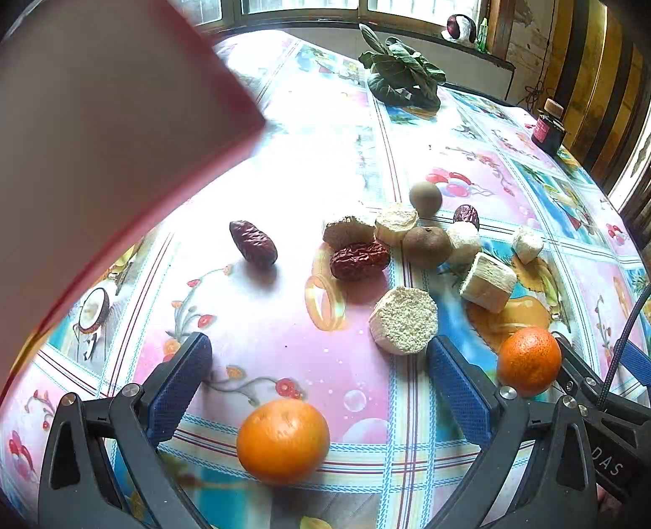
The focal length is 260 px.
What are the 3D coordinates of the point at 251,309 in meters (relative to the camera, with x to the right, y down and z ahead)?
(-0.036, 0.022, 0.123)

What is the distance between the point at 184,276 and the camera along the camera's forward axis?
0.133m

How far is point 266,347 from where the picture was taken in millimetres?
112

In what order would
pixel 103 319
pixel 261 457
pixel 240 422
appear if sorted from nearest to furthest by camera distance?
1. pixel 261 457
2. pixel 240 422
3. pixel 103 319

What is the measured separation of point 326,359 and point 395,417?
41 millimetres

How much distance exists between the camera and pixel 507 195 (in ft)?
0.618

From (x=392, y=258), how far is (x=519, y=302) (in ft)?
0.292

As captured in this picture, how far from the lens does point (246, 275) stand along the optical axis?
13.5 cm

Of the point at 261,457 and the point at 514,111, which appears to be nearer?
the point at 261,457

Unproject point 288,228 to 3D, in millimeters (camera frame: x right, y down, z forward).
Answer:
(-22, -22, 154)

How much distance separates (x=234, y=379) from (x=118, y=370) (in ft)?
0.224

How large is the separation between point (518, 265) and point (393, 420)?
0.134 m

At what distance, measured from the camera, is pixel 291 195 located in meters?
0.173

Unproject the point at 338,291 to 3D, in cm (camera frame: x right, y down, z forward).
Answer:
(0.7, 1.4, 13.0)

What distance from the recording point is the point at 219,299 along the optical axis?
0.126m

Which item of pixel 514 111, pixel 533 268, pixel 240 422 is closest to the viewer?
pixel 240 422

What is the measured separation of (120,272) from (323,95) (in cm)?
31.6

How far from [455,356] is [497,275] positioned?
0.051 metres

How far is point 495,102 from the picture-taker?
40.8 centimetres

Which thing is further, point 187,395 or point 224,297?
point 224,297

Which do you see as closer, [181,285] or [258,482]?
[258,482]

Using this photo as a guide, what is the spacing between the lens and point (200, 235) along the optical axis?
0.151 m

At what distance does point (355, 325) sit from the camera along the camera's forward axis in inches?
4.71
